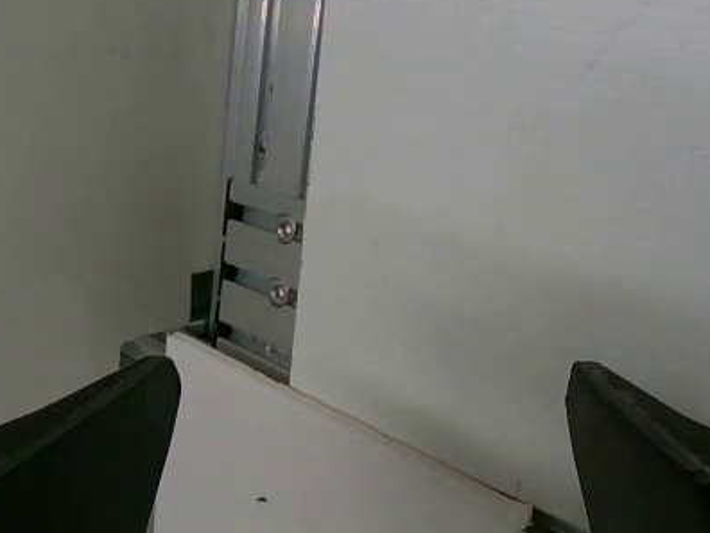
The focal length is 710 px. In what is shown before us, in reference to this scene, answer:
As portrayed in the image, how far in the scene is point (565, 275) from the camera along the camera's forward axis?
212 mm

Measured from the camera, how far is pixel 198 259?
35.6cm

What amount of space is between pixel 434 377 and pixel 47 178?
183 mm

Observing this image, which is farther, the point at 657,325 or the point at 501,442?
the point at 501,442

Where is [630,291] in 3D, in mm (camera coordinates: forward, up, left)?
(201, -7, -80)

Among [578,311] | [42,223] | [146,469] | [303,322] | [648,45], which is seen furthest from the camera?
[42,223]

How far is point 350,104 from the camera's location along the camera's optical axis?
0.255 metres

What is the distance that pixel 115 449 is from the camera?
12.1cm

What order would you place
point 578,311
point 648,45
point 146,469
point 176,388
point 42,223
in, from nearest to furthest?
1. point 146,469
2. point 176,388
3. point 648,45
4. point 578,311
5. point 42,223

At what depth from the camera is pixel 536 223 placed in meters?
0.216

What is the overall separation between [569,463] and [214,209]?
0.676 ft

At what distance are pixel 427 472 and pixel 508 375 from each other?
49mm

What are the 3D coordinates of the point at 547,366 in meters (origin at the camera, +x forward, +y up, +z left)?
(0.220, -0.032, -0.061)

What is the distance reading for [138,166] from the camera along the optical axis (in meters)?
0.334

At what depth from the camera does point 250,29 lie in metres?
0.311

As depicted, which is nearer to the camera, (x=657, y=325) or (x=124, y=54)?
(x=657, y=325)

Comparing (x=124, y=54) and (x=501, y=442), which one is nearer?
(x=501, y=442)

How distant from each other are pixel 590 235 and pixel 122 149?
0.216m

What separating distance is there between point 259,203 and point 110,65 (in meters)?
0.086

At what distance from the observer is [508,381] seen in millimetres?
229

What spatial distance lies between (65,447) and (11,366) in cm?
23.7

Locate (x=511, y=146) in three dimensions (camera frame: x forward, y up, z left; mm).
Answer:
(218, 37, -49)

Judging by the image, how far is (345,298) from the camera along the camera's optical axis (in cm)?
26.8
